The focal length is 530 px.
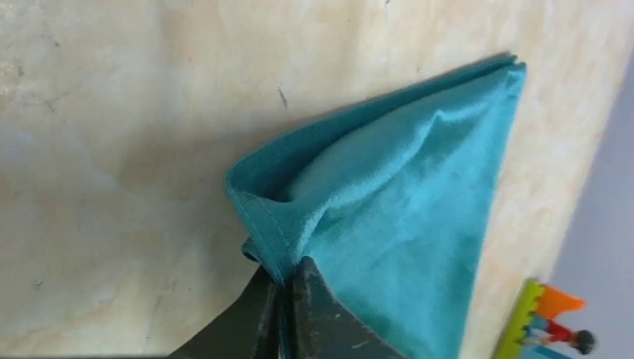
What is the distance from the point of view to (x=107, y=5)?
114 millimetres

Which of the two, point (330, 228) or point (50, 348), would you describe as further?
point (330, 228)

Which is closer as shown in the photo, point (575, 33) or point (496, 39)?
point (496, 39)

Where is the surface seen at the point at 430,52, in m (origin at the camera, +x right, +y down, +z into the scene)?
(0.049, -0.055, 0.233)

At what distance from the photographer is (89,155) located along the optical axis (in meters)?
0.12

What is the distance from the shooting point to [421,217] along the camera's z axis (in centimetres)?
26.3

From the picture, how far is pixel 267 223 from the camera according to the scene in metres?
0.14

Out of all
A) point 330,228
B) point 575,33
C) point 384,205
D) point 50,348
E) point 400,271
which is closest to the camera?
point 50,348

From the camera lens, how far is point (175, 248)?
0.15 m

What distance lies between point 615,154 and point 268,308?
620 millimetres

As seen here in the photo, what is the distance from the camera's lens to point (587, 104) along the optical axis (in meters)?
0.48

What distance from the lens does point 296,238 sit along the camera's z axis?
5.65 inches

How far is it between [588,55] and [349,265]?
0.32m

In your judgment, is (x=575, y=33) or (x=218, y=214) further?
(x=575, y=33)

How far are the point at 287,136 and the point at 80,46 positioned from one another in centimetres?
7.6

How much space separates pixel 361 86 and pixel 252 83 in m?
0.06

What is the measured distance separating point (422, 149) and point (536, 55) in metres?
0.15

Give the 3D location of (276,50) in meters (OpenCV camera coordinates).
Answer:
(-0.012, -0.039, 0.159)

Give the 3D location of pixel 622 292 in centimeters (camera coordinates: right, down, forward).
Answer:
(36.8, 13.7, 64.4)

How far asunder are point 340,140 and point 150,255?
0.08 meters

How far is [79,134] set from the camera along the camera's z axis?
0.12 metres

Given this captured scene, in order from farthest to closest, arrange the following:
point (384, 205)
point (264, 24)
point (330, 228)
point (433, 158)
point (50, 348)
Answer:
point (433, 158) > point (384, 205) > point (330, 228) > point (264, 24) > point (50, 348)

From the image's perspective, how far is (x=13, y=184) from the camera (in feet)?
0.36
